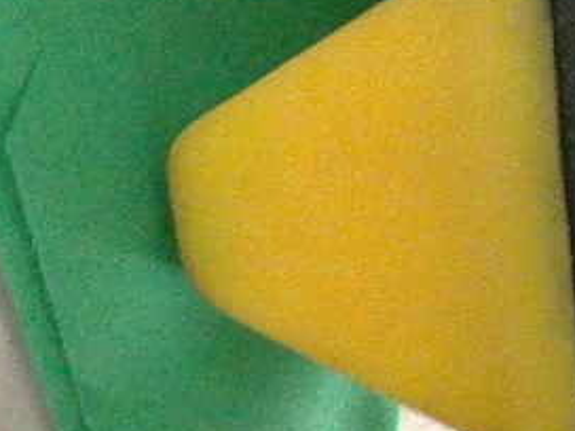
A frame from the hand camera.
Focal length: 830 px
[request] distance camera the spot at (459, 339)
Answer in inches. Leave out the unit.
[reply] 2.2
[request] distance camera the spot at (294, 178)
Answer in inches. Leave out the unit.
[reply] 2.5
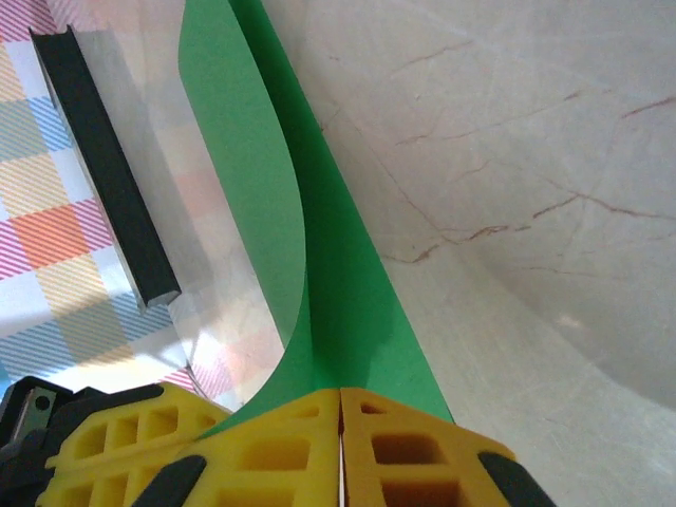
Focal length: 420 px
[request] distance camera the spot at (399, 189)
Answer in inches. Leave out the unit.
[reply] 4.5
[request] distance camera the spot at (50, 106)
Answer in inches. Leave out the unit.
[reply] 26.6
